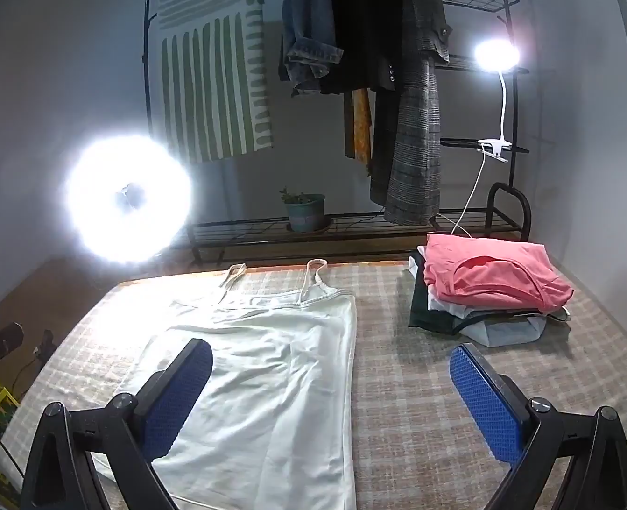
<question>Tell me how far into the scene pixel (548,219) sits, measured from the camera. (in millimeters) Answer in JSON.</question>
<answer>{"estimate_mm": 1065}</answer>
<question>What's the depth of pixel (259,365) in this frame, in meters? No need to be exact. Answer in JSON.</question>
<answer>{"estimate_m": 0.38}</answer>
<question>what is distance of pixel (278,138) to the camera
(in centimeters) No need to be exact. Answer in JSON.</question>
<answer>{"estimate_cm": 141}</answer>
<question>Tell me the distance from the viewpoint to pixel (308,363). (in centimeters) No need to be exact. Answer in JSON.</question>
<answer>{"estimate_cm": 38}</answer>
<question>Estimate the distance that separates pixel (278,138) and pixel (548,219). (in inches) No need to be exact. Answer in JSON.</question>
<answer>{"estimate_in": 58}</answer>
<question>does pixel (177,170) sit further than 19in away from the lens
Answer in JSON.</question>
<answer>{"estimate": true}</answer>
